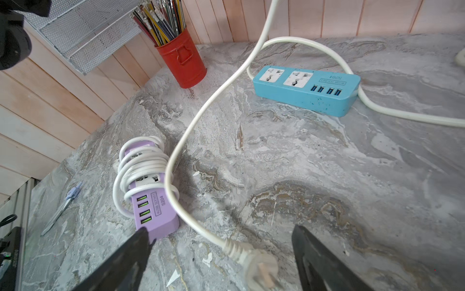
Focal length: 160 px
### Taking the top-left corner as the origin, which would have the maximum y pixel coordinate, the purple power strip near x=150, y=201 or the blue power strip near x=307, y=88?
The purple power strip.

### Pushing the blue power strip near x=307, y=88 from its right side in the image, would it travel toward the middle or the edge of the photo?
The middle.

### To move the view from the blue power strip near x=307, y=88 over to the purple power strip near x=150, y=201, should the frame pan left or right?
Left.

### Which way should the purple power strip near x=150, y=201 slide to reach the farther side edge of the photo, right or left?
Right.

